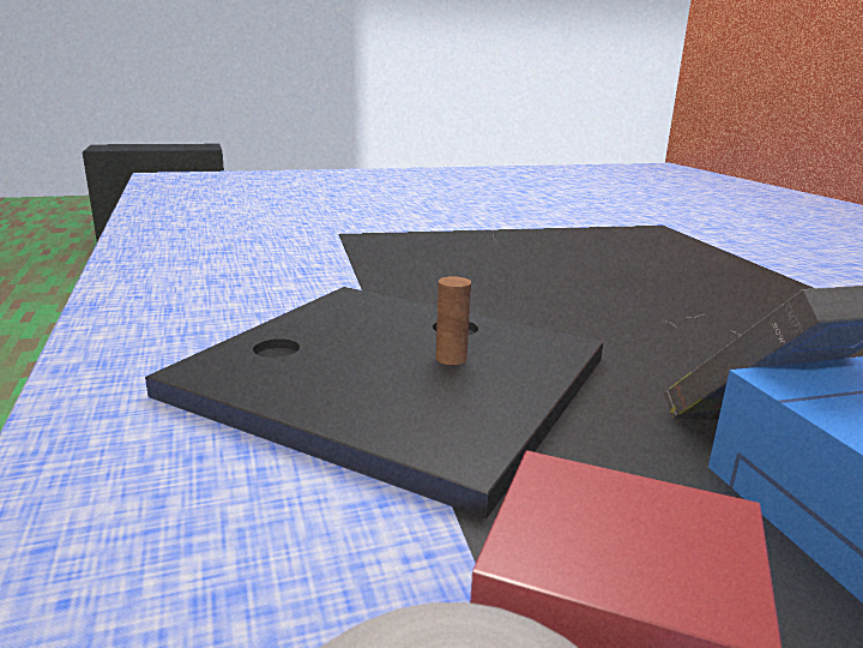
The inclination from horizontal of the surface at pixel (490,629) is 23 degrees.
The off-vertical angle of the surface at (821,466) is 0 degrees.
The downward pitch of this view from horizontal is 22 degrees.
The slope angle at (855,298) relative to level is 41 degrees.
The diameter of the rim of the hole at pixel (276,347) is 2 cm.
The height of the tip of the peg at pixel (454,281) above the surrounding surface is 4 cm.
